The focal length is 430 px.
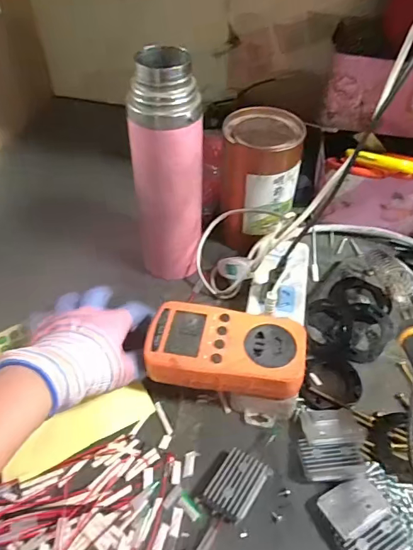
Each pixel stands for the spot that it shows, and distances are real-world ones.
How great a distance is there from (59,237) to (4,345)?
161 mm

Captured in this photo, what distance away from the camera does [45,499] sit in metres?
0.334

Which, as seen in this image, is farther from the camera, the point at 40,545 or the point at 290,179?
the point at 290,179

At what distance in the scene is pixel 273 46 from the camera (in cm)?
63.3

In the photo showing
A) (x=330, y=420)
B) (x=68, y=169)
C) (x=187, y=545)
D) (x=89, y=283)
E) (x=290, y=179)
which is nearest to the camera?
(x=187, y=545)

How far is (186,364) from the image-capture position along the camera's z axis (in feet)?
1.115

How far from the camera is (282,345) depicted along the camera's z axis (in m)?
0.350

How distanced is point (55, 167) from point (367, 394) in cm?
49.6

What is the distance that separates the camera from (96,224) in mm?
552

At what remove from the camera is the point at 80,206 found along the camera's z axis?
0.565 m

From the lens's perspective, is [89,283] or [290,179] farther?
[89,283]

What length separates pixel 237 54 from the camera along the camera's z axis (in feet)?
2.140

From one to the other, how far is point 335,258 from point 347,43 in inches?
11.85

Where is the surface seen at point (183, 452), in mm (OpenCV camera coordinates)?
(-19, 147, 356)

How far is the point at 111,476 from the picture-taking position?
0.342 m

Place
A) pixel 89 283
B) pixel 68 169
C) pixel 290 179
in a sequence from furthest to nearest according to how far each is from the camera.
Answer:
pixel 68 169 → pixel 89 283 → pixel 290 179

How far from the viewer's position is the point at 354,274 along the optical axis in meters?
0.478

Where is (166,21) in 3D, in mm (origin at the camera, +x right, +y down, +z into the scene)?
(-59, -373, 644)

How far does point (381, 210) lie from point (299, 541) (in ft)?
1.177

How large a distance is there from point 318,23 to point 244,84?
133mm

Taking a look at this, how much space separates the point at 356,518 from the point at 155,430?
16.8 cm

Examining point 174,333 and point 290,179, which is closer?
point 174,333

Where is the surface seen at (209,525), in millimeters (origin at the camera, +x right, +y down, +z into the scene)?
(2, 185, 318)
